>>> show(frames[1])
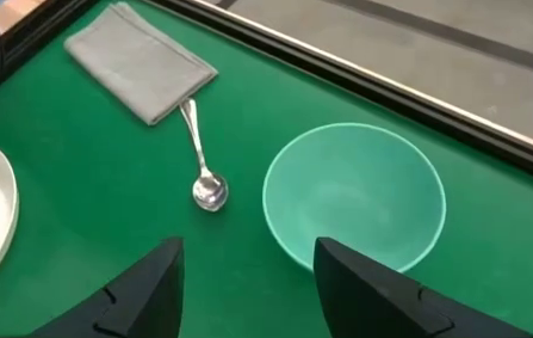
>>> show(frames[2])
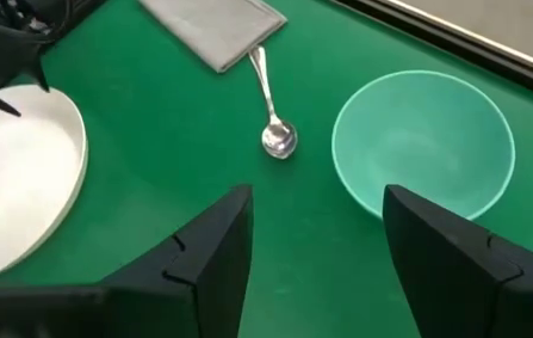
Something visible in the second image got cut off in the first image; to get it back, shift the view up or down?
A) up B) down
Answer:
B) down
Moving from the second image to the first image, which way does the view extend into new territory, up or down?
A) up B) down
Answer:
A) up
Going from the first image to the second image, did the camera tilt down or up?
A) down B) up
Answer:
A) down
